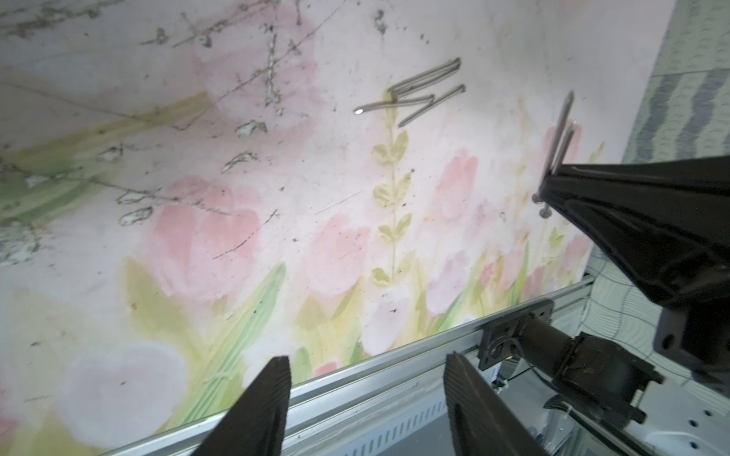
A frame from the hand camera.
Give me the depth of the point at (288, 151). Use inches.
approx. 6.8 inches
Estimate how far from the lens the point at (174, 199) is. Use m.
approx. 0.149 metres
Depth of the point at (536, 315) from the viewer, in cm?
approx. 45.1 centimetres
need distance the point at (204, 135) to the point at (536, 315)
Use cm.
approx. 51.1 centimetres
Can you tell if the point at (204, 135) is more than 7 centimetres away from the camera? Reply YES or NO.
YES
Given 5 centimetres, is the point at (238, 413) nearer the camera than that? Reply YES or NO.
NO
